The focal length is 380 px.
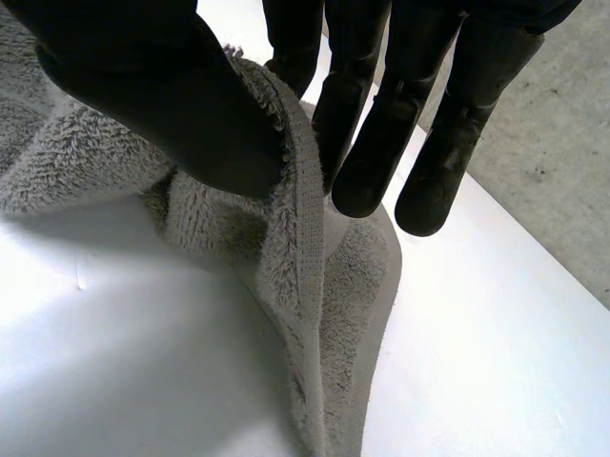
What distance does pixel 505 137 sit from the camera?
59.7cm

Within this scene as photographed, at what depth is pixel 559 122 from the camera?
21.61 inches

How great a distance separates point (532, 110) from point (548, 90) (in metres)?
0.033

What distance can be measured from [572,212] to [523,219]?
65 mm

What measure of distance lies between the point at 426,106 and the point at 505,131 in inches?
5.51

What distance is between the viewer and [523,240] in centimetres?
56.0

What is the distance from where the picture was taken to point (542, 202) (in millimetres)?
580

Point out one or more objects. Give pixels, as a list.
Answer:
- woven hem [307,258]

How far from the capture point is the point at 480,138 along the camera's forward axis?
2.032 ft

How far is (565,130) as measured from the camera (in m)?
0.545

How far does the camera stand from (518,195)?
0.600m

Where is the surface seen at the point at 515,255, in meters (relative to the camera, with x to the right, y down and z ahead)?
(0.297, 0.042, 0.520)

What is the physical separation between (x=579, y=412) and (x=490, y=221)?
0.844 feet

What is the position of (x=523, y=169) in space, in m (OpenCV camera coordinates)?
(0.351, -0.088, 0.589)

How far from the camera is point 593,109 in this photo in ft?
1.712
